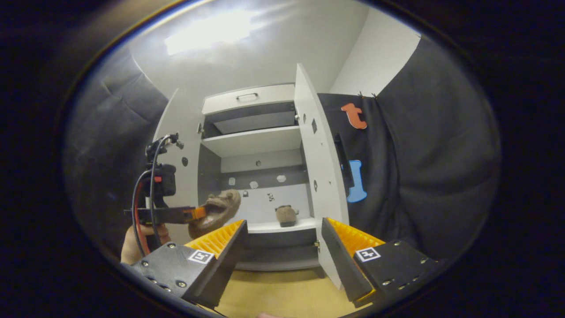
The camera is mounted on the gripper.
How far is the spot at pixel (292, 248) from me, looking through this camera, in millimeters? Looks like 616 mm.
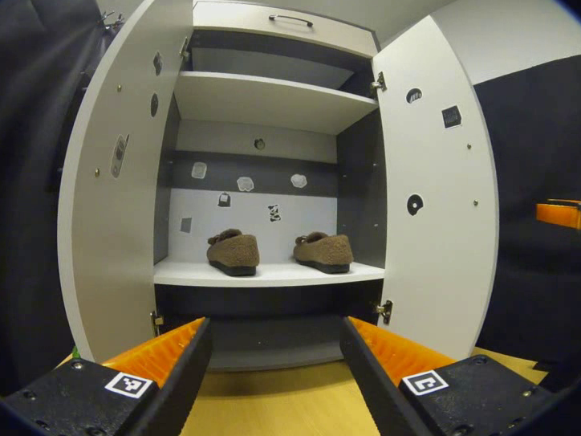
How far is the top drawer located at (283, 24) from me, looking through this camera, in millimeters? Looks like 450 mm.
